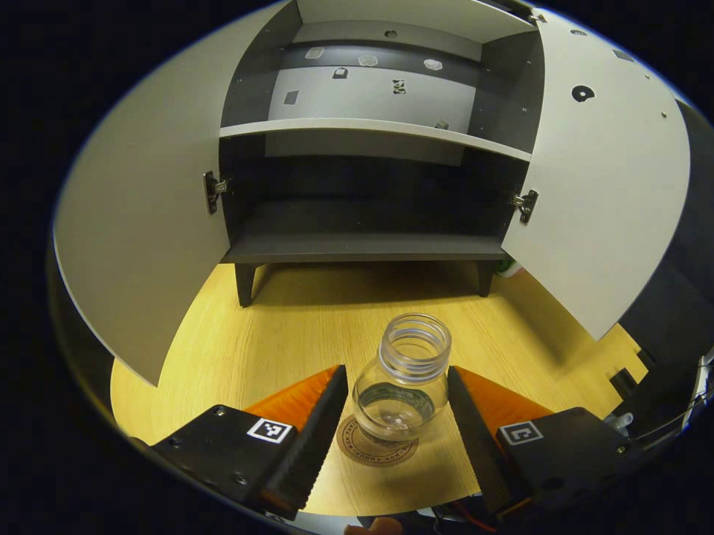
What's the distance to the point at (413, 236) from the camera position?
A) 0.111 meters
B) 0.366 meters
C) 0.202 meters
B
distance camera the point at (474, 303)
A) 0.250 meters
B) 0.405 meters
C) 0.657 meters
B
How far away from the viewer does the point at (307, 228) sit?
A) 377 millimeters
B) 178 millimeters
A
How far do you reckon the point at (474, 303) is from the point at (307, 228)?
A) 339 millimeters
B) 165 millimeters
A
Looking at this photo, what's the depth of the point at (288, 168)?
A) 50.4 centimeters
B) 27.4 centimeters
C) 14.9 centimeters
A
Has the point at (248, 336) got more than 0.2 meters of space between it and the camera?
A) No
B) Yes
B
